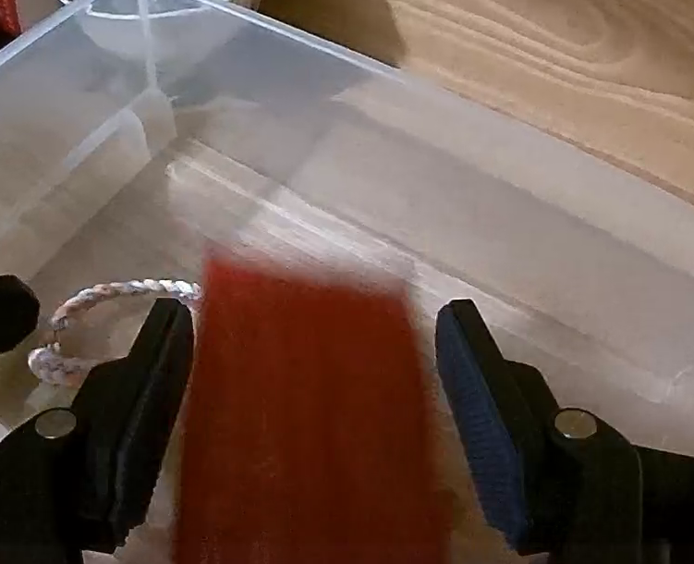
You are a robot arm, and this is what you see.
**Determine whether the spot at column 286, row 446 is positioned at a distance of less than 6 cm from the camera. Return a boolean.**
False

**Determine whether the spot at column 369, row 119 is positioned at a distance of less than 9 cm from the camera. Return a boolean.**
False

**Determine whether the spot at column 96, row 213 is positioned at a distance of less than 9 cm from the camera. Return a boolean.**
False

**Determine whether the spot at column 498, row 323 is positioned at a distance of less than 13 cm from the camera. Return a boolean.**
False

